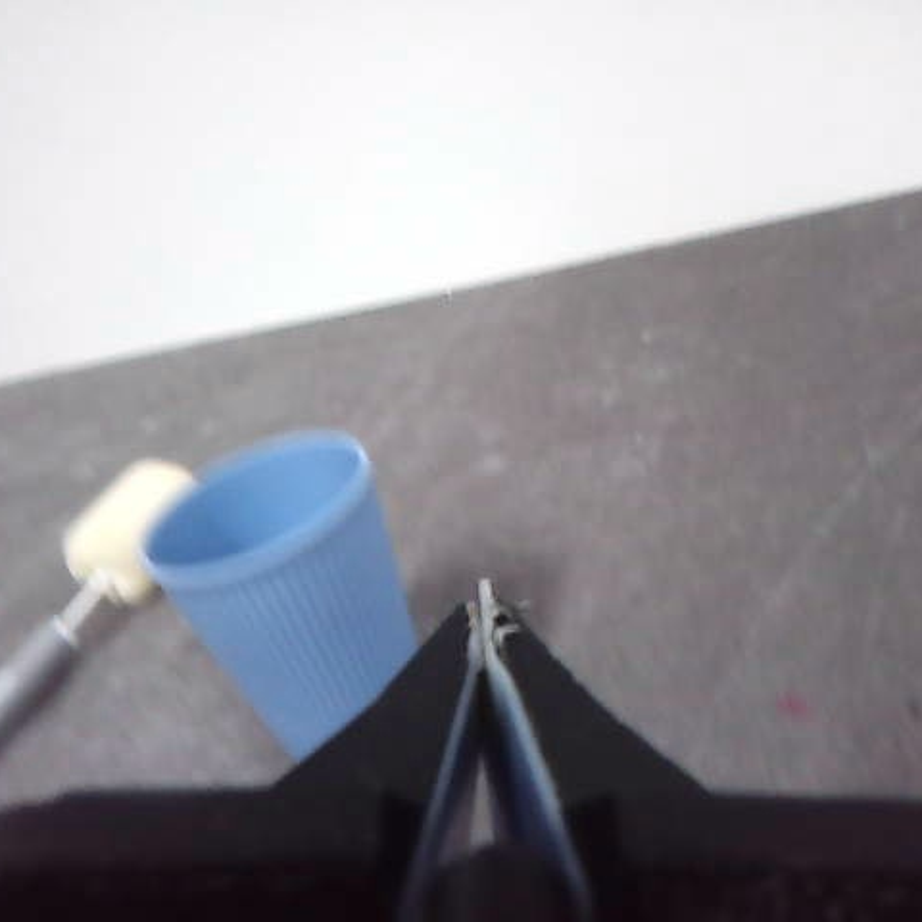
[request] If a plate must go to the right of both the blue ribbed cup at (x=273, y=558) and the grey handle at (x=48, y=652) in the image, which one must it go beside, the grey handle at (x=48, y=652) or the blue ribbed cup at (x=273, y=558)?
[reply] The blue ribbed cup.
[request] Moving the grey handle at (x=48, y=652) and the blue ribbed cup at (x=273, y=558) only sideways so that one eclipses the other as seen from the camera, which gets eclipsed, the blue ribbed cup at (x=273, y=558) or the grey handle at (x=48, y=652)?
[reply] The grey handle.
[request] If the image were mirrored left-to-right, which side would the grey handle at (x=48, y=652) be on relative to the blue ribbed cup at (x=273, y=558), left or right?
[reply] Right.
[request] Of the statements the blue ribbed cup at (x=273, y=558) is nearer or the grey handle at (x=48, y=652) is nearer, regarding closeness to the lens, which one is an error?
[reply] The grey handle is nearer.
